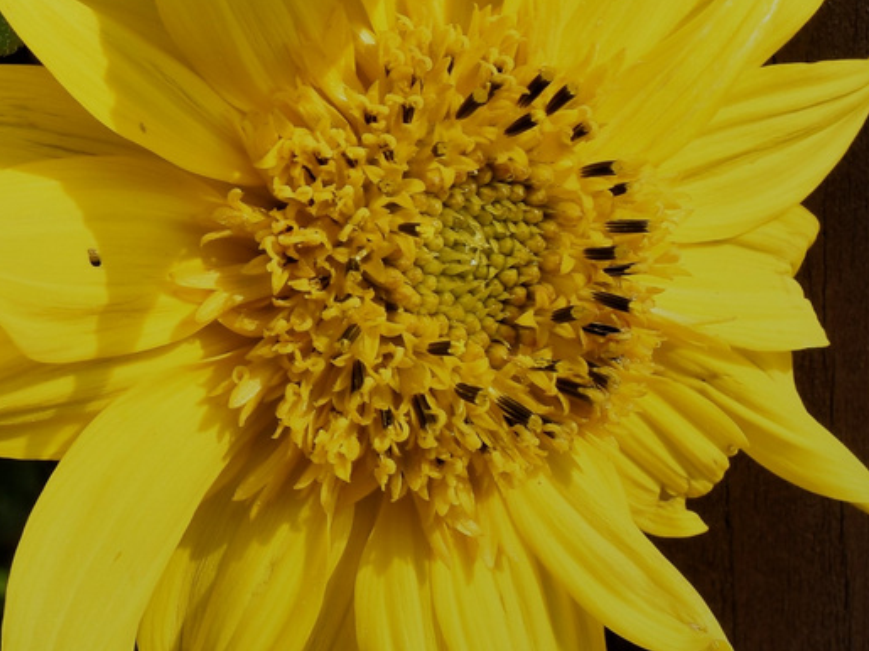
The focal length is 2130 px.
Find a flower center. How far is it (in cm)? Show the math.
Position in the image: (436, 272)
Edge pixels: (377, 488), (503, 24)
Apparent span = sqrt((503 - 377)^2 + (488 - 24)^2) = 481 px
Actual span ≈ 6.1 cm
Depth = focal length * actual span / apparent span = 2130 * 6.1 / 481 = 27.0 cm
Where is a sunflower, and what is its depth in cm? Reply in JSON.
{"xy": [363, 292], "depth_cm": 26.6}
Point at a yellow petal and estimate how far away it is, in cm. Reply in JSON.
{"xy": [9, 397], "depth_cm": 26.1}
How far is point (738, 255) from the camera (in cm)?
28.8
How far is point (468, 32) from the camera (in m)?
0.275
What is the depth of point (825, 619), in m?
0.321
